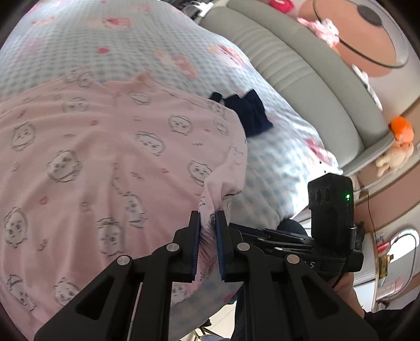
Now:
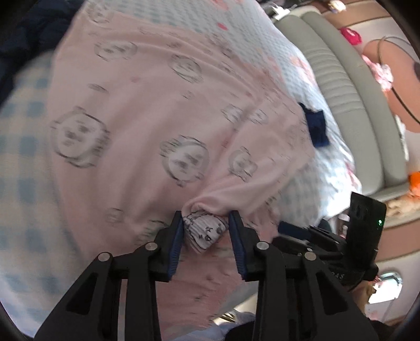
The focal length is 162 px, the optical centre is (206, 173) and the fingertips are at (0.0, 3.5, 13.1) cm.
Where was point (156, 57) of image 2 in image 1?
[3, 139]
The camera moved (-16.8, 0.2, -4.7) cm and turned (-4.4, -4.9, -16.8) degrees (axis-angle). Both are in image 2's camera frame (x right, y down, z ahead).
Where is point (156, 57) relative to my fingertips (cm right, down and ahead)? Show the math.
Same point in image 1: (3, 139)
Lens distortion: too large to triangulate
Estimated depth ≈ 12.4 cm
Right of the camera ≈ -4.9 cm
Down from the camera ≈ -11.5 cm
Offset = (right, down, depth) − fingertips = (-4.9, -11.5, 12.4) − (0.0, 3.5, 13.1) = (-4.9, -15.0, -0.7) cm
Between the fingers? no
